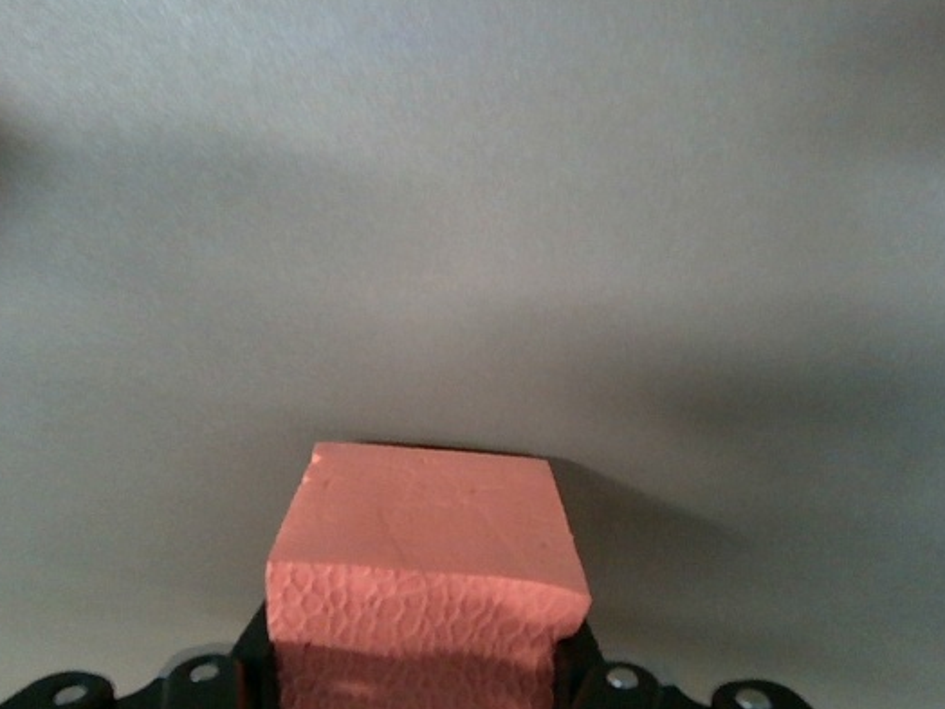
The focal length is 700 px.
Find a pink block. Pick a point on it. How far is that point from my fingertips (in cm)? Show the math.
Where the fingertips would meet: at (425, 634), depth ≈ 16.4 cm
Pink block: at (424, 574), depth ≈ 12.6 cm
Ahead = object depth - fingertip depth = 12.6 - 16.4 = -3.8 cm
Right of the fingertips ≈ 0.2 cm
Down from the fingertips ≈ -2.6 cm
Straight-line distance = √(ahead² + right² + down²) = √((-3.8)² + 0.2² + (-2.6)²) = 4.6 cm
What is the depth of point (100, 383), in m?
0.190
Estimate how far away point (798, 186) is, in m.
0.168
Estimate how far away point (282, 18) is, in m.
0.163
